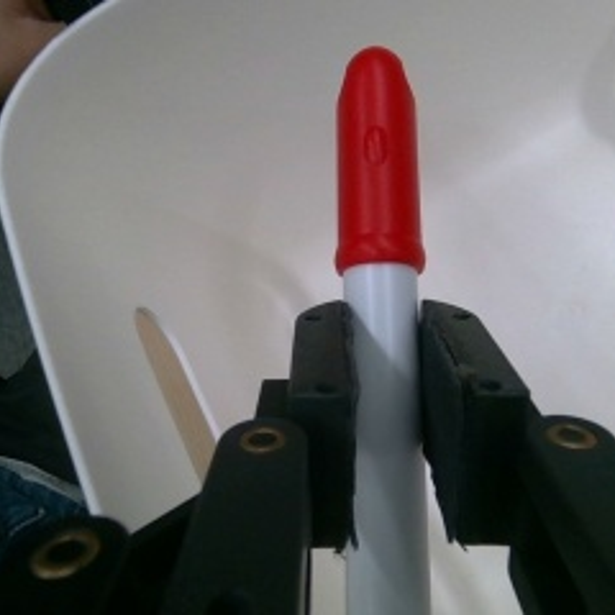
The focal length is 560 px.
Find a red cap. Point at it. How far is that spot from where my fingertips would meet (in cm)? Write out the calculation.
Where the fingertips would meet: pixel (378, 339), depth ≈ 11.2 cm
Red cap: pixel (380, 155), depth ≈ 9.7 cm
Forward = object depth − fingertip depth = 9.7 − 11.2 = -1.5 cm
Right of the fingertips ≈ -0.1 cm
Down from the fingertips ≈ -3.3 cm
Total distance = √(forward² + right² + down²) = √((-1.5)² + (-0.1)² + (-3.3)²) = 3.6 cm
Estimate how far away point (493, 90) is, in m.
0.224
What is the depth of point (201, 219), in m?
0.194
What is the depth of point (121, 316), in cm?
14.7
